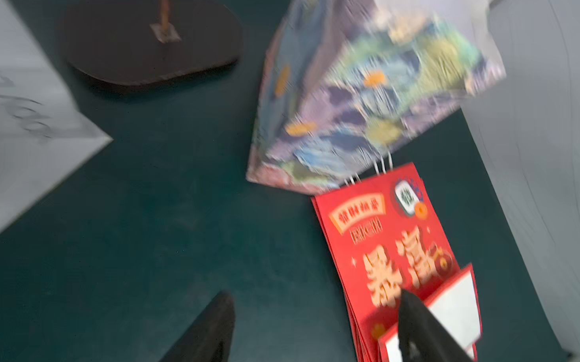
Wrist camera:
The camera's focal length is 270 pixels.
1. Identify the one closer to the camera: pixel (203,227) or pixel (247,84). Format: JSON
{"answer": "pixel (203,227)"}
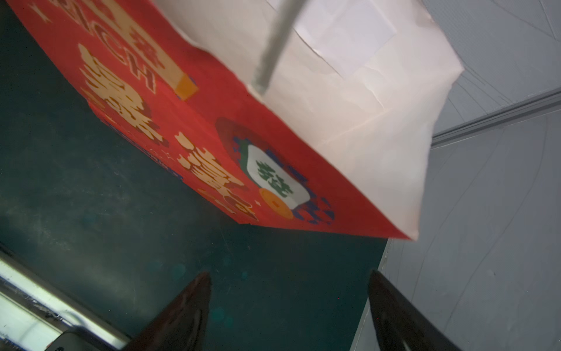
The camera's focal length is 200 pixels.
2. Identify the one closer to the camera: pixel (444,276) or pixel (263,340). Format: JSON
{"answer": "pixel (263,340)"}
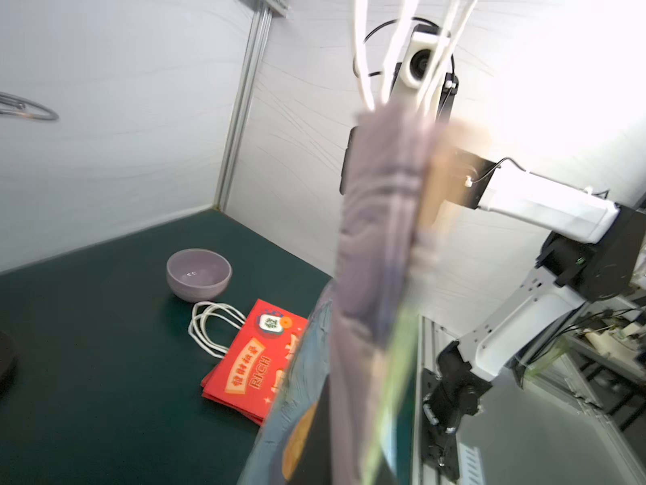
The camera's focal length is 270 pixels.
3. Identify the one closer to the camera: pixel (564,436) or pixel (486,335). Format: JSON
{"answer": "pixel (486,335)"}
